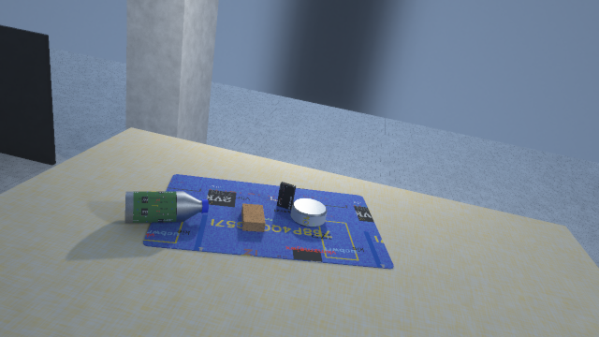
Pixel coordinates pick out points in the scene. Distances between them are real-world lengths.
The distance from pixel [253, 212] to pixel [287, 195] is 11.5 cm.
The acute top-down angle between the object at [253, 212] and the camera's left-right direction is 81°.
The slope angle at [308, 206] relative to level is 0°.
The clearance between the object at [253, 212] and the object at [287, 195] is 5.9 cm.
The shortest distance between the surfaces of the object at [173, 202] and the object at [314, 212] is 19.9 cm.
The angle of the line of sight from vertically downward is 67°.
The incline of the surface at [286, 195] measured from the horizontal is 90°.
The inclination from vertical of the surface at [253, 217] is 89°.
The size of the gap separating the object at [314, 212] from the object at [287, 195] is 1.0 cm.
